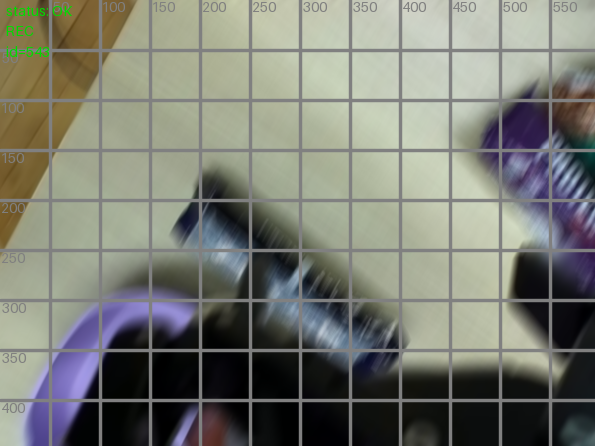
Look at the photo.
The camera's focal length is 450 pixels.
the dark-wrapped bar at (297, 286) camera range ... 27.2 cm
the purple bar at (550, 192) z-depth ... 23.2 cm
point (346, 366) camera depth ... 8.6 cm
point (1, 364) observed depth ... 33.7 cm
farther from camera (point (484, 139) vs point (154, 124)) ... point (154, 124)
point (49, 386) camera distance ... 30.9 cm
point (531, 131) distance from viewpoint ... 23.3 cm
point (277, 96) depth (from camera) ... 26.5 cm
